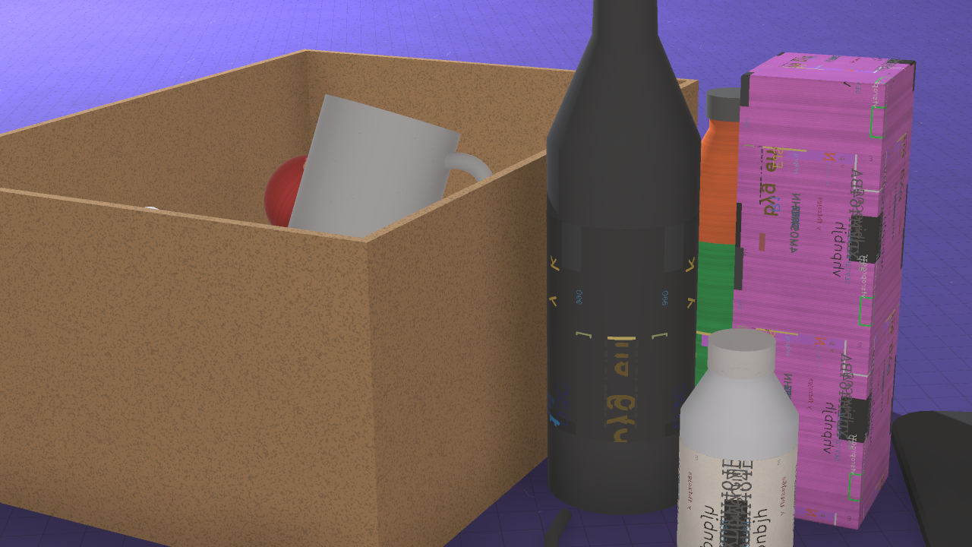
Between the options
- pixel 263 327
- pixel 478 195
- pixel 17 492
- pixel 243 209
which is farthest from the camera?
pixel 243 209

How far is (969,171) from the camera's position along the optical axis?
146.7 centimetres

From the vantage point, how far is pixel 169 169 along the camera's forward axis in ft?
3.339

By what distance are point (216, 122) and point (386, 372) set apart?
1.321 feet

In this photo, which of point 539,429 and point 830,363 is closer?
point 830,363

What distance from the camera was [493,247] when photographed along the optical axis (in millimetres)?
782

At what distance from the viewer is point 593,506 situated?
807 mm

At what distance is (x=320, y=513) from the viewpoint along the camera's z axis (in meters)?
0.728

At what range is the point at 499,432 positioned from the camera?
81.5 cm

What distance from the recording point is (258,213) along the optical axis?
1.111 meters

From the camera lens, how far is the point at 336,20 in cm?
240.3

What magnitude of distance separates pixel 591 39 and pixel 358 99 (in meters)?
0.388

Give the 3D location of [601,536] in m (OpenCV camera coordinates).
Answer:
(0.057, 0.129, 0.782)

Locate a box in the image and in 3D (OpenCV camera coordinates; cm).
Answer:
(827, 258), at (16.1, -0.7, 75.2)

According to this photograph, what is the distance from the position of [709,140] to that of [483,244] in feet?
0.551

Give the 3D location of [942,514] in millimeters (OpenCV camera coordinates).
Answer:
(223, 118, 778)

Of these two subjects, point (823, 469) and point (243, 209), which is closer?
point (823, 469)

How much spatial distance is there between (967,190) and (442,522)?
797 mm
